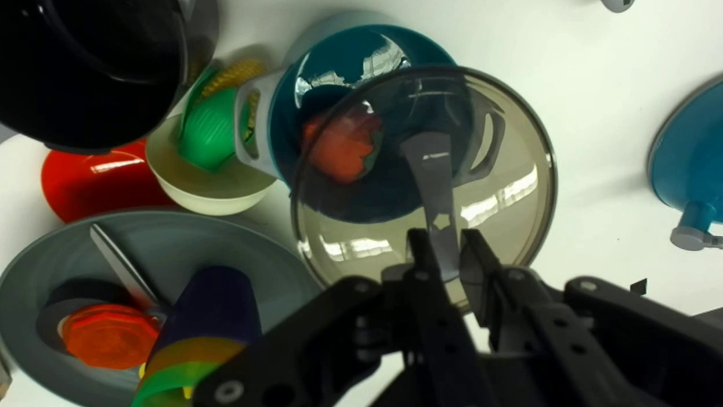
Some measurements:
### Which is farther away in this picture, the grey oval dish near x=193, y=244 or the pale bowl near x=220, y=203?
grey oval dish

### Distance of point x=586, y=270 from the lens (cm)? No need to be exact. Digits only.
42

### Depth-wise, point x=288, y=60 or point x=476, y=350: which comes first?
point x=476, y=350

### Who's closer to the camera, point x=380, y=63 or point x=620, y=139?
point x=380, y=63

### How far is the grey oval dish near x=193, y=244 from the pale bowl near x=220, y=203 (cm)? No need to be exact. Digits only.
10

